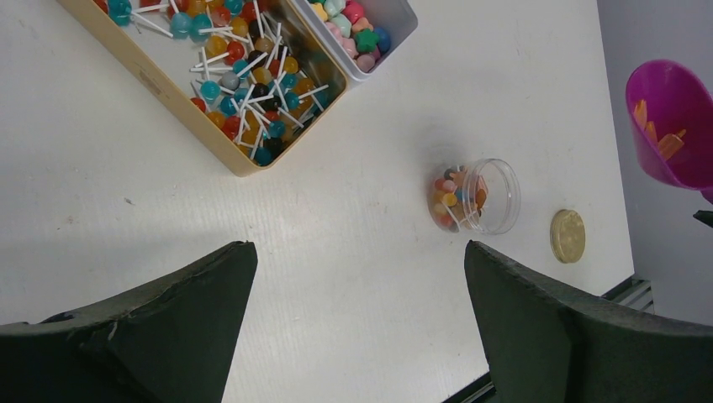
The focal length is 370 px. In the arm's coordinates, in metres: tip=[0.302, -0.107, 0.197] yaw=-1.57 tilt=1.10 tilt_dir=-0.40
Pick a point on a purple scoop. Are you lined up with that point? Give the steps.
Purple scoop: pixel (664, 84)
Going straight down, the gripper lands at: (228, 243)
Gap right in the picture ≈ 0.226 m
Gap up in the picture ≈ 0.112 m
Picture right, in the arm's axes = (cos(yaw), sin(yaw)) = (cos(-1.57), sin(-1.57)) = (0.001, -1.000)
Picture up, in the arm's axes = (-sin(yaw), cos(yaw)) = (1.000, 0.001)
Move = gap right × picture right + gap up × picture up = 0.226 × (0.001, -1.000) + 0.112 × (1.000, 0.001) = (0.112, -0.226) m
Goal = tip + move = (0.302, -0.107) + (0.112, -0.226) = (0.414, -0.333) m
Distance to move = √(0.112² + (-0.226)²) = 0.252 m
Lined up (within 0.02 m)? 0.252 ≥ 0.02, so no
